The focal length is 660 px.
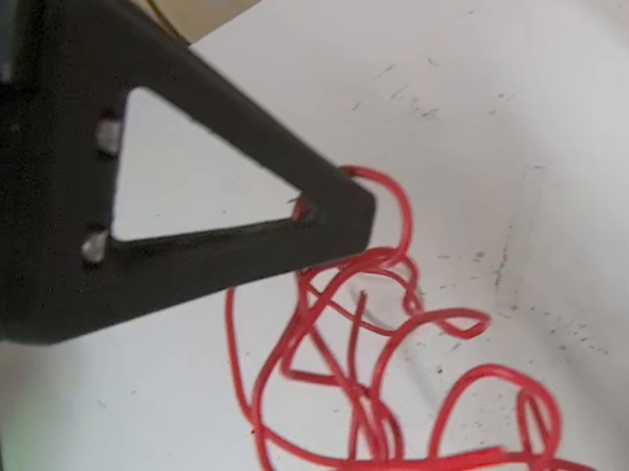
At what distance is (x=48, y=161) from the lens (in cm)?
13.9

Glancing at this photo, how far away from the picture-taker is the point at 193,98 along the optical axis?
150 millimetres

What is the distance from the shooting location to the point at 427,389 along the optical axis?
300 mm

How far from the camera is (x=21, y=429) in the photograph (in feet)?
1.302

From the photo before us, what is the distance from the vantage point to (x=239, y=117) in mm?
156

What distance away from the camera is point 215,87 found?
0.152 meters

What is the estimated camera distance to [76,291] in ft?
0.482

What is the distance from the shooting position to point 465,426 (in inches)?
11.08

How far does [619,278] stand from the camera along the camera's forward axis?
0.289 meters
